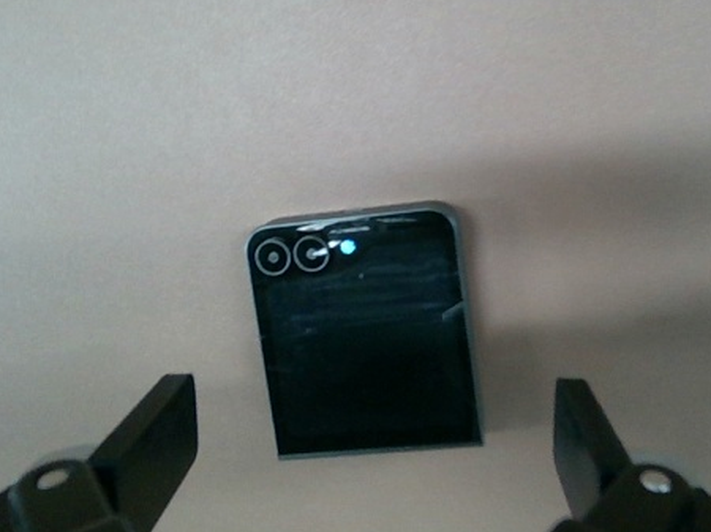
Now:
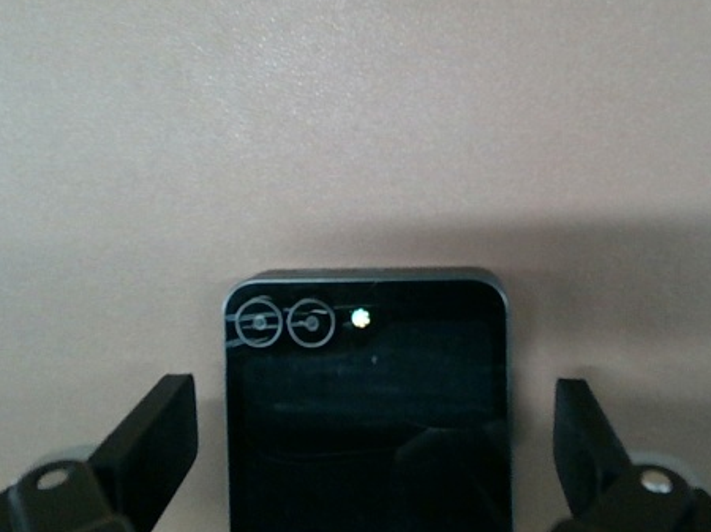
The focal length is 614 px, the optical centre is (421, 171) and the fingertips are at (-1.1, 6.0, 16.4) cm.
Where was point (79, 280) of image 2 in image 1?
[134, 240]
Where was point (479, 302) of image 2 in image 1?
[435, 226]
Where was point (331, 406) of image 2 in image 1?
[333, 313]
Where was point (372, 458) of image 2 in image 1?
[367, 348]
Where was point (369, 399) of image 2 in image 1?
[360, 305]
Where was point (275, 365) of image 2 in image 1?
[289, 287]
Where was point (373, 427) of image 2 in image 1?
[369, 327]
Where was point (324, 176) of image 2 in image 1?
[310, 142]
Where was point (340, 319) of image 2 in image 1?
[332, 249]
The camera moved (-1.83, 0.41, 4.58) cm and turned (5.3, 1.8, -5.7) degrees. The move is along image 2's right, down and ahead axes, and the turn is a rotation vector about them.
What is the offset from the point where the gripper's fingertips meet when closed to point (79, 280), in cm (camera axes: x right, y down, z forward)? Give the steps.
In image 1: (134, 240)
Lens distortion: small, but there's too little parallax to triangulate reliably
Estimated depth ≈ 17.3 cm
Right of the camera = (x - centre x) * depth / focal length = (79 - 421) * 17.3 / 614 = -9.6 cm
Down from the camera = (y - centre y) * depth / focal length = (280 - 171) * 17.3 / 614 = 3.1 cm
From the fingertips = (right, down, depth) - fingertips = (-9.6, 3.1, 17.3) - (-1.1, 6.0, 16.4) = (-8.5, -2.9, 0.9) cm
Would closing now pinch that exact spot? no
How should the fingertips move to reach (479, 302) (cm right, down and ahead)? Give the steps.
In image 1: (435, 226)
Lens distortion: small
Corrected for the turn = (435, 226) rotated by (-5.3, -1.8, 5.7) degrees = (407, 284)
Parallax in x = 407 - 479 = -72 px
Pixels from centre = 407 - 421 = -14 px
Depth = (focal length * move right - pixels from centre * move ahead) / parallax = (614 * (-1.83) - (-14) * 4.58) / (-72) = (-1123.62 - (-64.12)) / (-72) = -1059.5 / (-72) = 14.7 cm
Right of the camera = (x - centre x) * depth / focal length = (479 - 421) * 14.7 / 614 = 1.4 cm
Down from the camera = (y - centre y) * depth / focal length = (302 - 171) * 14.7 / 614 = 3.1 cm
From the fingertips = (right, down, depth) - fingertips = (1.4, 3.1, 14.7) - (-1.1, 6.0, 16.4) = (2.5, -2.9, -1.7) cm
Would closing now pinch that exact spot? no
